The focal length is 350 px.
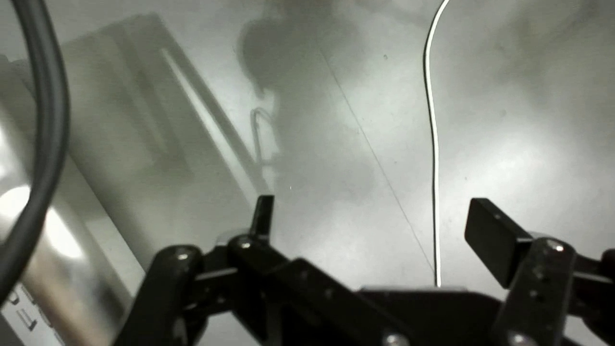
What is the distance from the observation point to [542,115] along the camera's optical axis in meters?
0.945

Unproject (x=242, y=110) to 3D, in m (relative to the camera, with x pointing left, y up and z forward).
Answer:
(0.152, 0.146, 0.827)

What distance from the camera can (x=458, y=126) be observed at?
0.915 metres

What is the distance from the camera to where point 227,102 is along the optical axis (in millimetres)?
818

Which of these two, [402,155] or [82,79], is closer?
[82,79]

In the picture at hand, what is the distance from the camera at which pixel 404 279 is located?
932mm

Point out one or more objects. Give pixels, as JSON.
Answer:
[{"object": "shiny metal bar", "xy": [67, 240]}, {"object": "printed white label", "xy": [30, 317]}, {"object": "white cable", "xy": [435, 143]}]

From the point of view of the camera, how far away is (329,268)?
2.952 ft

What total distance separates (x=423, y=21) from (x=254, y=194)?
0.590 m

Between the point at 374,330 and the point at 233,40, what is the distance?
0.822 meters

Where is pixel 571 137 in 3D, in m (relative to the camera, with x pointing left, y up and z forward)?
(-0.723, 0.098, 0.966)

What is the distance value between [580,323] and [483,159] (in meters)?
0.555

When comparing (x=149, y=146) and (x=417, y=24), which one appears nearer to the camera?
(x=149, y=146)

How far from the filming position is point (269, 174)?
2.799ft

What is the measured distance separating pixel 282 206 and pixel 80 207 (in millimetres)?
421

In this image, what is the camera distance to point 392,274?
3.037ft

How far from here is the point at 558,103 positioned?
0.948 meters

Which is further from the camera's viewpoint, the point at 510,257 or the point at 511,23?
the point at 511,23
